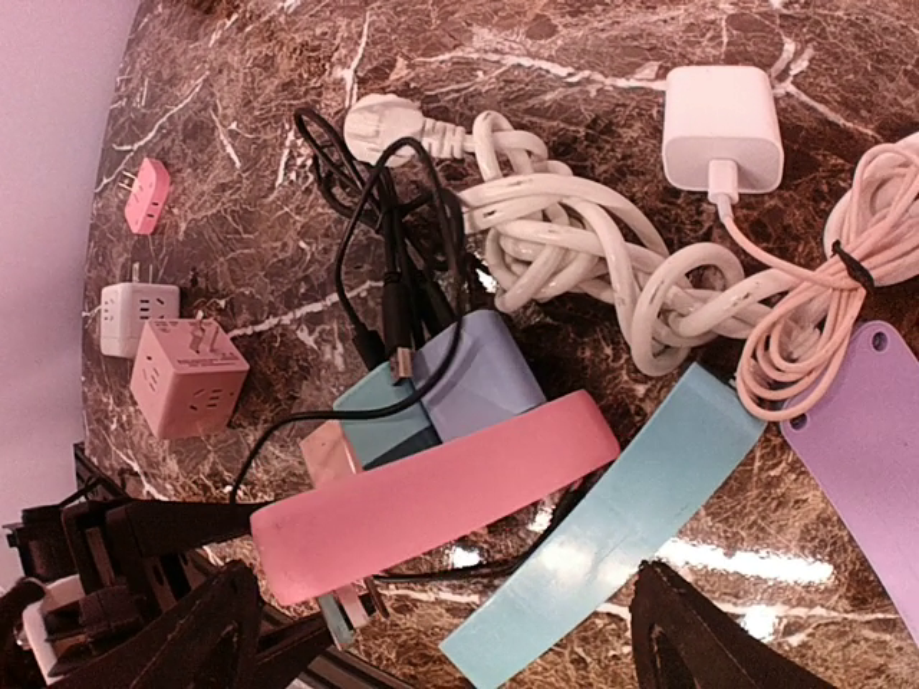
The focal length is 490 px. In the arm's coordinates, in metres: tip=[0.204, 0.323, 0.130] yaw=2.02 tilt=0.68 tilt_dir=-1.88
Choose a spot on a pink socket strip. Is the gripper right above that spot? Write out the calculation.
Pink socket strip: at (336, 534)
Spot straight below the gripper: (563, 497)
Gap right in the picture ≈ -0.051 m
Gap up in the picture ≈ -0.004 m
Picture right, in the arm's axes = (cos(yaw), sin(yaw)) = (cos(2.02), sin(2.02)) = (-0.434, 0.901)
Picture up, in the arm's axes = (-sin(yaw), cos(yaw)) = (-0.901, -0.434)
Move = gap right × picture right + gap up × picture up = -0.051 × (-0.434, 0.901) + (-0.004) × (-0.901, -0.434) = (0.026, -0.044) m
New position = tip + move = (0.204, 0.323) + (0.026, -0.044) = (0.230, 0.279) m
Length of the move = √(0.026² + (-0.044)²) = 0.051 m
Lined up (within 0.02 m)? 0.051 ≥ 0.02, so no
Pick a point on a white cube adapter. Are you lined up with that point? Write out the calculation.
White cube adapter: at (720, 108)
Spot straight below the gripper: (563, 497)
Gap right in the picture ≈ 0.058 m
Gap up in the picture ≈ 0.132 m
Picture right, in the arm's axes = (cos(yaw), sin(yaw)) = (cos(2.02), sin(2.02)) = (-0.434, 0.901)
Picture up, in the arm's axes = (-sin(yaw), cos(yaw)) = (-0.901, -0.434)
Move = gap right × picture right + gap up × picture up = 0.058 × (-0.434, 0.901) + 0.132 × (-0.901, -0.434) = (-0.144, -0.005) m
New position = tip + move = (0.204, 0.323) + (-0.144, -0.005) = (0.060, 0.318) m
Length of the move = √((-0.144)² + (-0.005)²) = 0.144 m
Lined up (within 0.02 m)? 0.144 ≥ 0.02, so no
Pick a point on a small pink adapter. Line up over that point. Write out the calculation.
Small pink adapter: at (145, 204)
Spot straight below the gripper: (563, 497)
Gap right in the picture ≈ -0.381 m
Gap up in the picture ≈ 0.182 m
Picture right, in the arm's axes = (cos(yaw), sin(yaw)) = (cos(2.02), sin(2.02)) = (-0.434, 0.901)
Picture up, in the arm's axes = (-sin(yaw), cos(yaw)) = (-0.901, -0.434)
Move = gap right × picture right + gap up × picture up = -0.381 × (-0.434, 0.901) + 0.182 × (-0.901, -0.434) = (0.001, -0.422) m
New position = tip + move = (0.204, 0.323) + (0.001, -0.422) = (0.205, -0.099) m
Length of the move = √(0.001² + (-0.422)²) = 0.422 m
Lined up before moving (within 0.02 m)? 0.422 ≥ 0.02, so no
